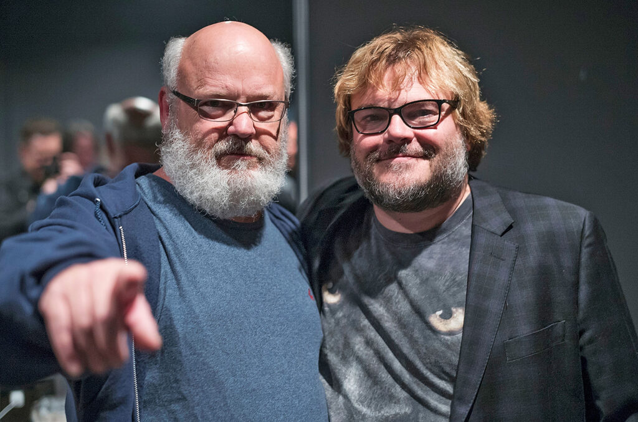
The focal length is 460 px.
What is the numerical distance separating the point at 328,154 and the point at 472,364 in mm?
1462

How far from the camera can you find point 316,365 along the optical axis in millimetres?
1322

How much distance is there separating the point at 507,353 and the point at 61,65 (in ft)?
8.01

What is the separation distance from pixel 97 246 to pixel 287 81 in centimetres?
94

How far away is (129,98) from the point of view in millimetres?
2520

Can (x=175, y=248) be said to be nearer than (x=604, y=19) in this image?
Yes

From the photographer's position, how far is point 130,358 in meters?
1.05

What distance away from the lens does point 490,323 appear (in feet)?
4.08

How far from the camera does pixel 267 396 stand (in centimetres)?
118

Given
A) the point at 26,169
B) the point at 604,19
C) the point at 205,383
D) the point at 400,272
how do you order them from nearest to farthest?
the point at 205,383
the point at 400,272
the point at 604,19
the point at 26,169

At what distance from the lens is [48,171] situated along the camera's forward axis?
2469 millimetres

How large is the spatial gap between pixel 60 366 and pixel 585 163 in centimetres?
188

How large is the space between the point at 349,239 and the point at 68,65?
184 cm

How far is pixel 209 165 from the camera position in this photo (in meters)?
1.31

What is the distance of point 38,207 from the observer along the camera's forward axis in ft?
7.78

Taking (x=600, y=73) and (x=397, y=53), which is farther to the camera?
(x=600, y=73)

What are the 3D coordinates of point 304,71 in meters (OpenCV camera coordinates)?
(-0.08, -0.75, 2.45)

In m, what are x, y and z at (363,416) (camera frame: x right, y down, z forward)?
(0.13, 0.58, 1.29)

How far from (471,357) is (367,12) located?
1626mm

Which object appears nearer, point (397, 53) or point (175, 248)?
point (175, 248)

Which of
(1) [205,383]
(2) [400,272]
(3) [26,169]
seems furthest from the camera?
(3) [26,169]

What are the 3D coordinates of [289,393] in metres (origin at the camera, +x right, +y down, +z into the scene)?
(-0.08, 0.48, 1.21)

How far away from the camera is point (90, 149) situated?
8.22 ft
